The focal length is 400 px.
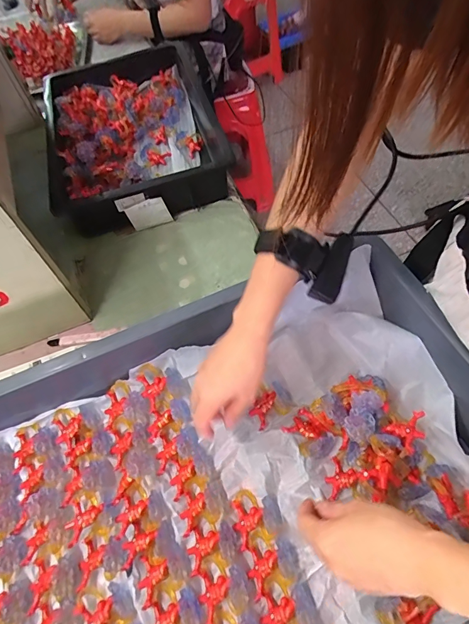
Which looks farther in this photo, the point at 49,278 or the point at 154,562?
the point at 49,278

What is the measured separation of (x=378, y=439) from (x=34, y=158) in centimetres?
91.8

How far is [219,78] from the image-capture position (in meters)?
1.34

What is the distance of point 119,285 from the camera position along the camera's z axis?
0.67m

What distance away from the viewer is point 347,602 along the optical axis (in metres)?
0.39

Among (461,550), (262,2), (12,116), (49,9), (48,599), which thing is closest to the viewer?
(461,550)

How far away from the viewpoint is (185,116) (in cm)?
89.4

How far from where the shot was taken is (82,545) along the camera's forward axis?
17.13 inches

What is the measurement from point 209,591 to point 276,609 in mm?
68

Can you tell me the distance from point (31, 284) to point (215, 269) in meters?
0.28

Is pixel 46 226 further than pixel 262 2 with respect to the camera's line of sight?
No

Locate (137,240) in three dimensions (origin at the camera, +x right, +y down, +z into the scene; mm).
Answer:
(-177, -131, 720)

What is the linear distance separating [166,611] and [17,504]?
20.8 centimetres

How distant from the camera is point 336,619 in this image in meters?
0.38

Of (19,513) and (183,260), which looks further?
(183,260)

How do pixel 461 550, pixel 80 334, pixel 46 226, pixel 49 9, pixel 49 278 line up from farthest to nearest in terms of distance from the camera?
pixel 49 9 → pixel 46 226 → pixel 80 334 → pixel 49 278 → pixel 461 550

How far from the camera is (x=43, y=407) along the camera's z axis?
50.5 cm

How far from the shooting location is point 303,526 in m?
0.35

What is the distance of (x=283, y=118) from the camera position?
2382 mm

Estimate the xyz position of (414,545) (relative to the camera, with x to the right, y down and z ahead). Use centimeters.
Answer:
(12.6, 16.4, 27.7)

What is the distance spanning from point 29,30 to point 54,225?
748 millimetres

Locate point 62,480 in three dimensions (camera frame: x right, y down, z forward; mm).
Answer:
(-203, 200, 468)

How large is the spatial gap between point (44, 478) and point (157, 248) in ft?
1.32
